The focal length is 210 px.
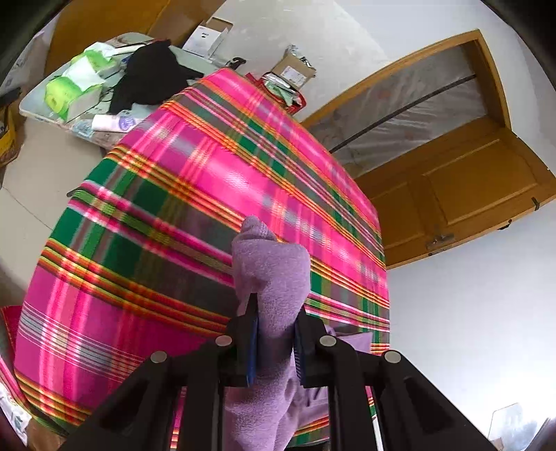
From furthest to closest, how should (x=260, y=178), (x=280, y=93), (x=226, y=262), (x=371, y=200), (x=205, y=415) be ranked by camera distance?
(x=371, y=200), (x=280, y=93), (x=260, y=178), (x=226, y=262), (x=205, y=415)

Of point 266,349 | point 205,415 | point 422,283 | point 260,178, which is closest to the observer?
point 205,415

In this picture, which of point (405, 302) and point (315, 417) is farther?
point (405, 302)

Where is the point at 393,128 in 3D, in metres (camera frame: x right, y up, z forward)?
(0.997, 0.971, 1.386)

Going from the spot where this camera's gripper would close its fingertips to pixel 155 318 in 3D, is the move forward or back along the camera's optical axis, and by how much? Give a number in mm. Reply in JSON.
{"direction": "forward", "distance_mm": 44}

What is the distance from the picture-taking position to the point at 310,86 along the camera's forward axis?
104.1cm

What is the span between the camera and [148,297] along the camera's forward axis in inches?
6.98

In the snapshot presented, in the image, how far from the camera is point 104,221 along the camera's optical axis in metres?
0.16

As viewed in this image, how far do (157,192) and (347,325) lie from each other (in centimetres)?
40.9

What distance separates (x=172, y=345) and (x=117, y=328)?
0.06m

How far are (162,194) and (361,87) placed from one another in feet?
4.45

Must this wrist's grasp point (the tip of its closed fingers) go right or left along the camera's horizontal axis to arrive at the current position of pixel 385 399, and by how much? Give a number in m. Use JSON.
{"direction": "right", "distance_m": 0.036}

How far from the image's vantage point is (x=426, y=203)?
1142mm

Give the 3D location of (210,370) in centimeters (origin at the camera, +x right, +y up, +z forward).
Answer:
(-2.2, -4.3, 6.0)

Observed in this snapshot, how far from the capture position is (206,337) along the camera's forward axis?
0.674 ft

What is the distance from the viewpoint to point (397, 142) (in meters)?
1.49

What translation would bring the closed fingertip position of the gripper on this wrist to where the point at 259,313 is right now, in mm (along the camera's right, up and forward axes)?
(-8, 0, -29)

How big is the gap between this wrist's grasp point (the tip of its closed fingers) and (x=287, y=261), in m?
0.03

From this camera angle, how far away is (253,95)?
1.420ft

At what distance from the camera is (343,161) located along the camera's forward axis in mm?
1793

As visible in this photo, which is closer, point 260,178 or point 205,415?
point 205,415

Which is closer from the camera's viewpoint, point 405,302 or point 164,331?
point 164,331

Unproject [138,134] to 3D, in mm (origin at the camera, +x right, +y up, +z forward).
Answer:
(-179, 144, 209)

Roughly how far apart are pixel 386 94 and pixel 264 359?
5.942 feet

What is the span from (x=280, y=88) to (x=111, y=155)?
105.0cm

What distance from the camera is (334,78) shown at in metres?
0.97

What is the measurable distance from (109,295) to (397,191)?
1728mm
